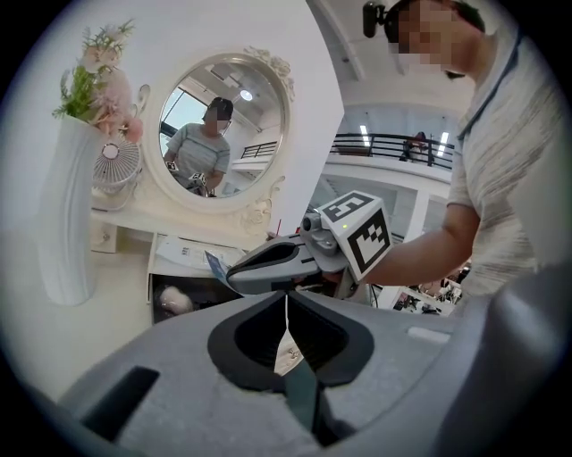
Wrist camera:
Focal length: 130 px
Along the camera's viewing axis, the box at x=175, y=301 is six inches out.
In the real scene, the box at x=175, y=301 and the spot at x=228, y=275 are separated by five inches, point to point.
The camera sees the spot at x=288, y=199 at a depth of twenty-eight inches.
The distance between the camera and the spot at x=228, y=275 comes out to six inches.
